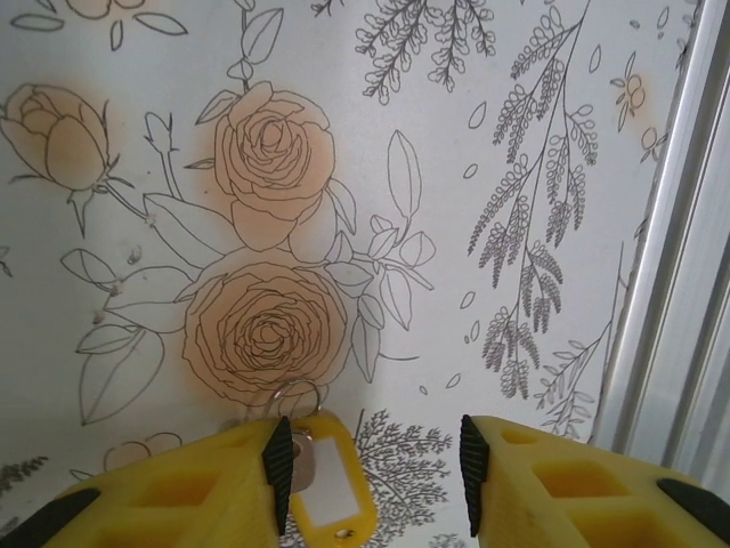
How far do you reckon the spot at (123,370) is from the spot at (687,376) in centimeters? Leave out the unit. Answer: 19.0
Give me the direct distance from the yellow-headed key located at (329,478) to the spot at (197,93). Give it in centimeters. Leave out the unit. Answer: 10.2
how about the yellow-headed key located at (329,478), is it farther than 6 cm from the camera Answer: yes
